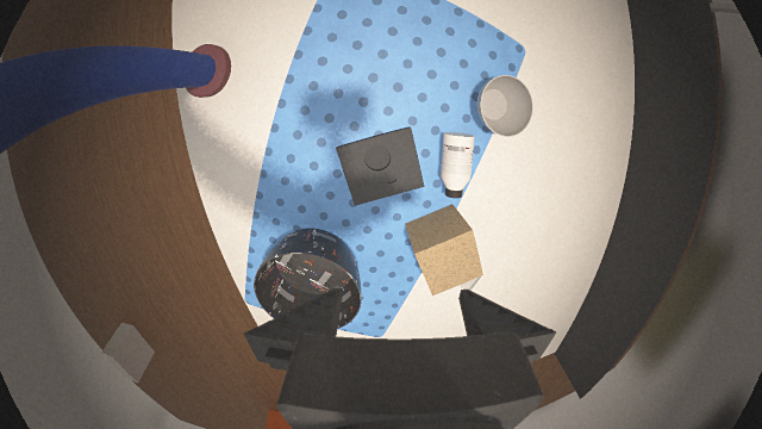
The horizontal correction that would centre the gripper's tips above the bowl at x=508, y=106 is 8.6 in.
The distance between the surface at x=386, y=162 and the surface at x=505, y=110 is 8.7 in.
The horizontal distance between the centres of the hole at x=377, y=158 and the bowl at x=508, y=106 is 8.4 in.
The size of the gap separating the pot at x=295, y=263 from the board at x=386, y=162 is 2.6 in.
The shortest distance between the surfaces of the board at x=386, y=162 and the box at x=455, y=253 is 2.2 in.
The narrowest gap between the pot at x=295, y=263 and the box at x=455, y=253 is 3.8 in.
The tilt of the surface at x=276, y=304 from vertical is 3 deg.
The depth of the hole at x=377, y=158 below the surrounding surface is 0.4 in.
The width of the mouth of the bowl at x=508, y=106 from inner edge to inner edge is 3.6 in.
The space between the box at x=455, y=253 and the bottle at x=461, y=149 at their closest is 1.0 in.
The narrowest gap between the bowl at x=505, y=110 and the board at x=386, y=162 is 4.1 in.
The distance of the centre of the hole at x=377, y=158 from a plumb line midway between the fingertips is 0.4 in.
